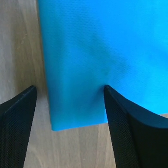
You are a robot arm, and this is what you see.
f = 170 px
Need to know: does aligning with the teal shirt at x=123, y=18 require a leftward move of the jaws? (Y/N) N
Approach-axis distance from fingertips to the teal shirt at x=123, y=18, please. 1.5 inches
